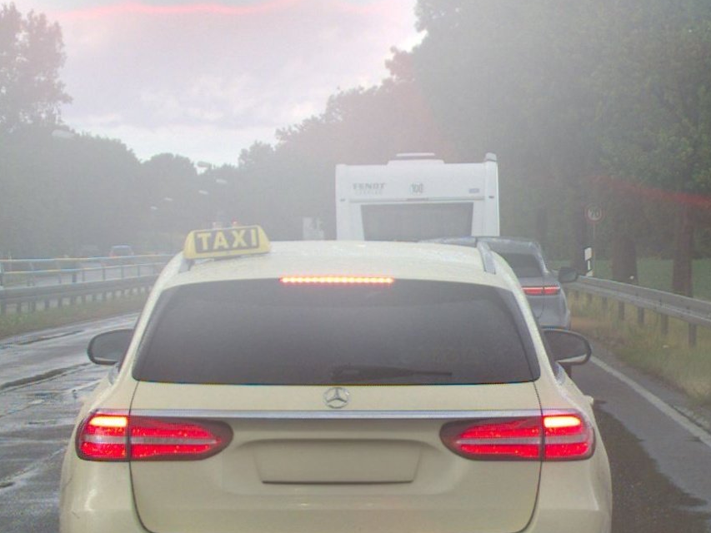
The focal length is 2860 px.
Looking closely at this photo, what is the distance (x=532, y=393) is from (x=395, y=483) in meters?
0.52

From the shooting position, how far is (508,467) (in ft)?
28.6

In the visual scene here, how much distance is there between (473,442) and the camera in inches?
344

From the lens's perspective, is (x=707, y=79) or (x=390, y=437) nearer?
(x=390, y=437)

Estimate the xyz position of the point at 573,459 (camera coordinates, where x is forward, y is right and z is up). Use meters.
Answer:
(8.74, 0.67, -0.59)

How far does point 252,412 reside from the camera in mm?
8767

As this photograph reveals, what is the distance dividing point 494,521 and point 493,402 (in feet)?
1.19

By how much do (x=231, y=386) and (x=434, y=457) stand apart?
0.66m

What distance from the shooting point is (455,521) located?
28.6 feet

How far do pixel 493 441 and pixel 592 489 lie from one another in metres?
0.33

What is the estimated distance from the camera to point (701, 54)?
6438cm

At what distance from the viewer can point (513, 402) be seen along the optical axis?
8.78 m

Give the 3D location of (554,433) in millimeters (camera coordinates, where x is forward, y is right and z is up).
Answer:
(8696, 607, -507)

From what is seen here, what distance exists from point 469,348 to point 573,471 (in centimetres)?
49

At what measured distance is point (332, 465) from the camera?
8819 millimetres

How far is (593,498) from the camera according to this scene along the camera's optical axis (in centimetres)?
874

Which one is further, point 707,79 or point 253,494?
point 707,79

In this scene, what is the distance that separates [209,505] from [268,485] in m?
0.27

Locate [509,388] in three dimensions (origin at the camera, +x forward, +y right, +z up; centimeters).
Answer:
(871, 47, -37)

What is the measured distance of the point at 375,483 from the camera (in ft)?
28.6
